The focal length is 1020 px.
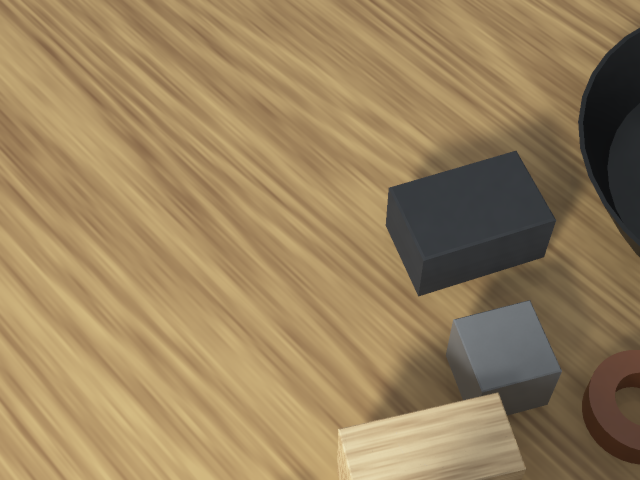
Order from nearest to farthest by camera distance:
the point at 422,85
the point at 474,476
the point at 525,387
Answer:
the point at 474,476
the point at 525,387
the point at 422,85

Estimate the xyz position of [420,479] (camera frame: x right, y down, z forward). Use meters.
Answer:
(0.048, 0.114, 0.487)

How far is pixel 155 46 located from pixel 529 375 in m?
0.36

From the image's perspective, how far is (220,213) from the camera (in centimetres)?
64.9

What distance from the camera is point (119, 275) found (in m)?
0.62

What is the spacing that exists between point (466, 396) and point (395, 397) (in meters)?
0.04

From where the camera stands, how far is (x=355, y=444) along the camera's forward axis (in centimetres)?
49.7

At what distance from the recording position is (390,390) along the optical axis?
58.1 cm

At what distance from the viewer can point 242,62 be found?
0.72 meters

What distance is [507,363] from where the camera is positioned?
0.54 m

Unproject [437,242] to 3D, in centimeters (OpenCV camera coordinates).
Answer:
(6.7, 0.1, 58.4)

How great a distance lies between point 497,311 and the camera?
0.56m

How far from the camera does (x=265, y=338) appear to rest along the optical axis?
60.0 centimetres

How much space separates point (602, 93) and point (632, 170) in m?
0.05

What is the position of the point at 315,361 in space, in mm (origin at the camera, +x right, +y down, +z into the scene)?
(-3, 70, 592)

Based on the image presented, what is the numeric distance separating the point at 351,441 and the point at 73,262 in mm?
229

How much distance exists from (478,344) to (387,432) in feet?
0.26

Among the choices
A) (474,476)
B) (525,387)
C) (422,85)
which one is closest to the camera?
(474,476)

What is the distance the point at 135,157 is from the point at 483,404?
0.29 meters

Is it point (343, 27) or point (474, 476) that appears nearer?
point (474, 476)

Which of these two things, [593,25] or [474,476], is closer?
[474,476]

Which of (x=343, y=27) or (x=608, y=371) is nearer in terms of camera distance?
(x=608, y=371)

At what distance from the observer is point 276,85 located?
2.318ft
